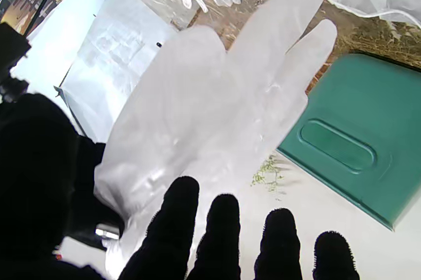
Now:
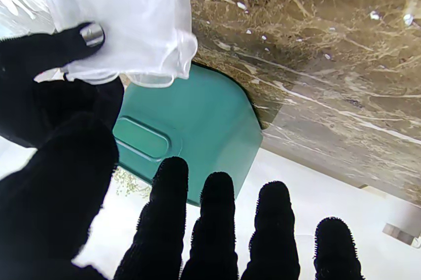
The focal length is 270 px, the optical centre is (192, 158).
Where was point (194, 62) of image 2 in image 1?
[409, 66]
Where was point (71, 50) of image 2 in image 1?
moved
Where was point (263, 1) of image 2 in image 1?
out of view
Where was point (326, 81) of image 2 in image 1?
out of view
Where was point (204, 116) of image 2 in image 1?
out of view
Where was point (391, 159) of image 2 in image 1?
out of view
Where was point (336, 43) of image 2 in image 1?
out of view
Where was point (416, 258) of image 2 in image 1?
out of view
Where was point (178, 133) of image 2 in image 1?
[385, 147]
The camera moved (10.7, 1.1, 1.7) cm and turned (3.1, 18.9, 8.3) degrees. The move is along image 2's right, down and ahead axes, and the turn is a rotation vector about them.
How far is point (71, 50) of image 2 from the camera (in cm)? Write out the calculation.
Same point in image 1: it moved, so can't triangulate
Estimated depth ≈ 18.7 cm
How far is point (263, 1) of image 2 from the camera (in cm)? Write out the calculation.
Same point in image 1: out of view, so can't triangulate
Estimated depth ≈ 16.6 cm
